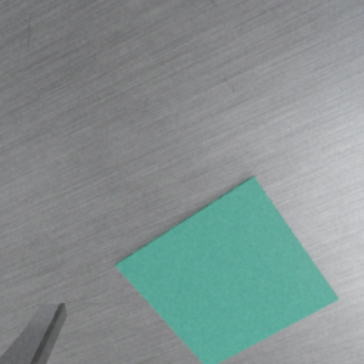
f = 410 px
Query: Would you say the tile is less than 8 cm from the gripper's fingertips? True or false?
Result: false
